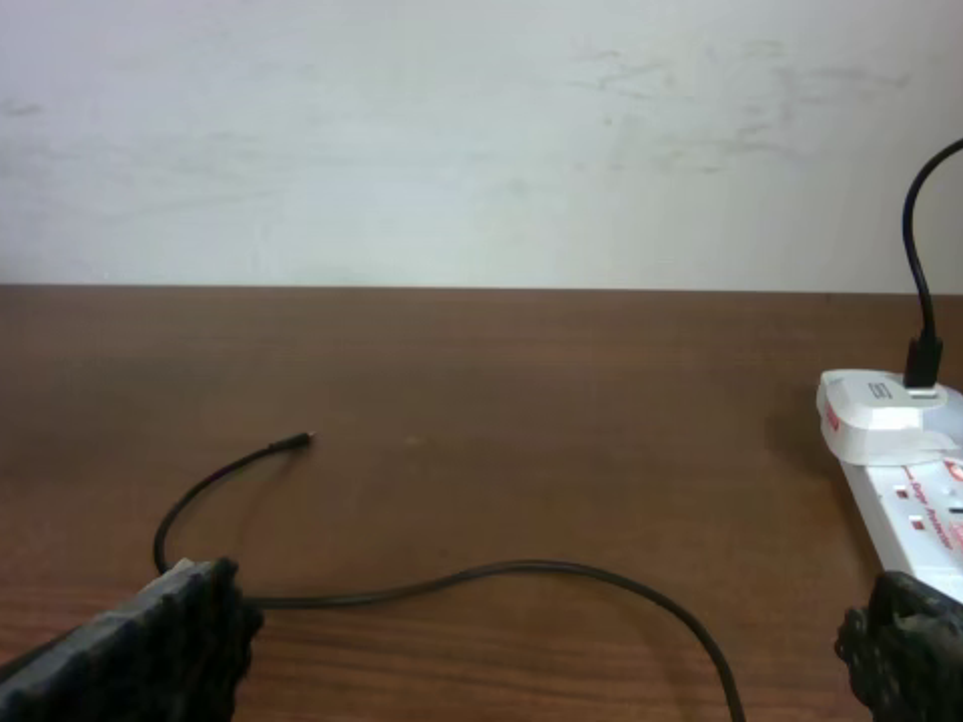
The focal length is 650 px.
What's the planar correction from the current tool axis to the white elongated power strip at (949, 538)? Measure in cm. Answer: Right by 18.1 cm, down by 12.9 cm
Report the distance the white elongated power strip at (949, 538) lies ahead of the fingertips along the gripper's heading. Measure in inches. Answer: Approx. 6.6 in
